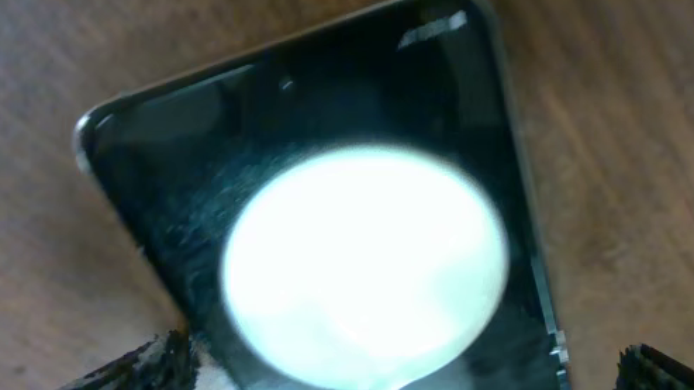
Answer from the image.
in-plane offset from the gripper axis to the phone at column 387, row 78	left by 0.4 centimeters, up by 5.5 centimeters
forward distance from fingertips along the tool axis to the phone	2.1 centimeters
